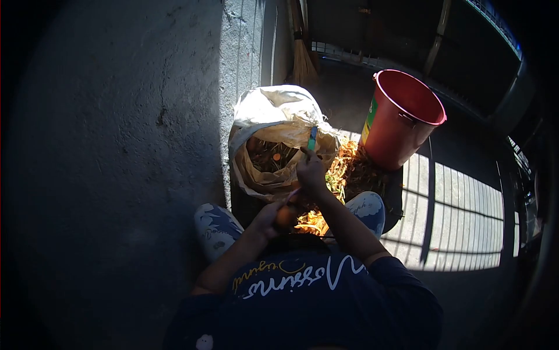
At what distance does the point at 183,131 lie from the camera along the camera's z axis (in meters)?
0.516

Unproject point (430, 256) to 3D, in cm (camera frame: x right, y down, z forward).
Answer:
(98.6, 50.3, 74.7)

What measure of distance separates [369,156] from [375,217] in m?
0.654

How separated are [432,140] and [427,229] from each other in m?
0.795

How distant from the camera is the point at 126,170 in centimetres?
32.6

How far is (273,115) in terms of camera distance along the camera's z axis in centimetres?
71.4

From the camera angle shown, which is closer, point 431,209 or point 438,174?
point 431,209

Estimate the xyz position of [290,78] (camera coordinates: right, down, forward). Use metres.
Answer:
(0.129, -0.924, 1.478)

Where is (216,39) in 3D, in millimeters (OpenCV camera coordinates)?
(-236, -545, 518)

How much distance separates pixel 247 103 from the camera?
71.0 cm

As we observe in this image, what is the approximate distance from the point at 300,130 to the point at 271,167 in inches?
9.81

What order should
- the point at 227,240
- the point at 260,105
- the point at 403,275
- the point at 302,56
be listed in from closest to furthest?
the point at 403,275 < the point at 227,240 < the point at 260,105 < the point at 302,56

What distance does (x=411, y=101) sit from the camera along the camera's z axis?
819 mm

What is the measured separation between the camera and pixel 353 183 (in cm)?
102.0

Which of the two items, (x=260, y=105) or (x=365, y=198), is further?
(x=260, y=105)

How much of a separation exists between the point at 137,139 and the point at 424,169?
159.6cm

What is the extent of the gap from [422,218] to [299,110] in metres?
1.029

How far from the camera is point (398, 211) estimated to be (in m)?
0.910

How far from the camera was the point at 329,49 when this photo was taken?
161.4 cm

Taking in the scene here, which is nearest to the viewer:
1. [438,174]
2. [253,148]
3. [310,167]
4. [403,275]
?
[403,275]

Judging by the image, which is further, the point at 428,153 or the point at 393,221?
the point at 428,153

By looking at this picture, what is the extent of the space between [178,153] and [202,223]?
0.238 m

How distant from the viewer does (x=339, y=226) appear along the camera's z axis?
0.358 meters
